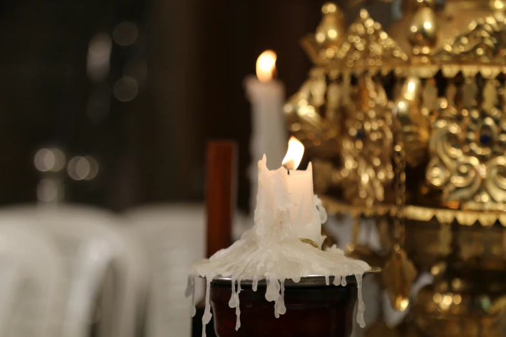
The depth gap between the melted wax at <273, 254> and the farther hanging gold pendant at <399, 278> is 13cm.
The depth gap between the candle flame at <293, 153> and the farther lit candle at <265, 117> is 27cm.
The depth gap between the spot at <374, 127> and the farther spot at <21, 267> is 33cm.
The depth gap between the spot at <374, 167> and the farther spot at <44, 273> is 36cm.
